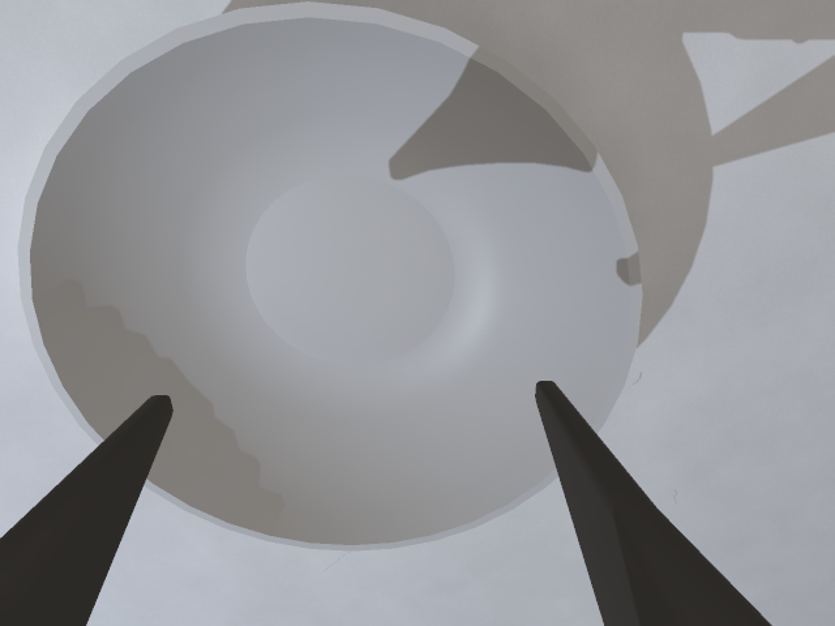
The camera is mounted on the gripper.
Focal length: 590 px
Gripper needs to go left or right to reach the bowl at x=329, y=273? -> Left
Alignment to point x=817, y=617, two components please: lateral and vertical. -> Right 0.221 meters and down 0.196 meters
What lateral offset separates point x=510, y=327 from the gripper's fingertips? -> Right 0.049 meters
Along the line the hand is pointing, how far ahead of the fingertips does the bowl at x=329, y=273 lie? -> Approximately 0.078 meters
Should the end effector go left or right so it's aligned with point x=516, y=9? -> Right
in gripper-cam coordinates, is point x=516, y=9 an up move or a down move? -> Up
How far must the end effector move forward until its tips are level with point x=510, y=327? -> Approximately 0.067 meters
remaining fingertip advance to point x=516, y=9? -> Approximately 0.077 meters
